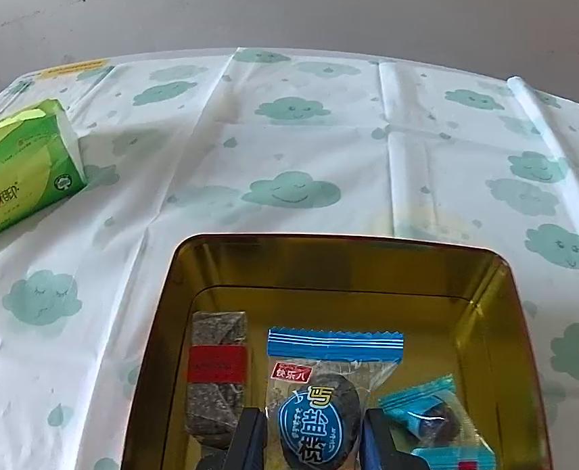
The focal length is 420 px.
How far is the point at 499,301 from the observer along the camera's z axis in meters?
0.20

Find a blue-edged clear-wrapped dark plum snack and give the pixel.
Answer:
(320, 418)

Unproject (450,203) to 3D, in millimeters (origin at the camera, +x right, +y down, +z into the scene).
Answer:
(121, -27, 300)

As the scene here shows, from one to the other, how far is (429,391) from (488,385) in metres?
0.04

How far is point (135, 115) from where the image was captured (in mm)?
398

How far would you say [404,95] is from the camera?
0.41 meters

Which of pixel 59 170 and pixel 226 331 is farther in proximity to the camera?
pixel 59 170

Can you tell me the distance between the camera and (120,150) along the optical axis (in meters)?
0.35

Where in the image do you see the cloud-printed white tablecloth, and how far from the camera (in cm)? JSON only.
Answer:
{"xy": [317, 154], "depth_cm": 33.7}

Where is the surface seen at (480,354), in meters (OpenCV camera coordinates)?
(0.109, 0.065, 0.213)

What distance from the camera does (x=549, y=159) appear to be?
0.34 m

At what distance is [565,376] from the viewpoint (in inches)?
7.95

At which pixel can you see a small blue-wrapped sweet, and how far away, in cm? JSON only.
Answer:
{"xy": [435, 421], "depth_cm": 16.6}

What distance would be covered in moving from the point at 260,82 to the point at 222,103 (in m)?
0.06

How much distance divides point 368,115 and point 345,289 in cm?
20.5

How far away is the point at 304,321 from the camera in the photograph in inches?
9.11

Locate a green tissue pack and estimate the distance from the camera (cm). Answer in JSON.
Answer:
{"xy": [13, 173], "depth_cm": 28.0}

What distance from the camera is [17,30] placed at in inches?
42.82

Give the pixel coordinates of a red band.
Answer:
(218, 376)

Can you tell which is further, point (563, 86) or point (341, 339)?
point (563, 86)

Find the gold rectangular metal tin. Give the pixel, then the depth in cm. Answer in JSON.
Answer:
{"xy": [502, 287], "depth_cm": 19.7}

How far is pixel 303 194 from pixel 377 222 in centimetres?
5.8

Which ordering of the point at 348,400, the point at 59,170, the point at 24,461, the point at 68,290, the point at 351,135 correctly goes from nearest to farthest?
the point at 348,400, the point at 24,461, the point at 68,290, the point at 59,170, the point at 351,135
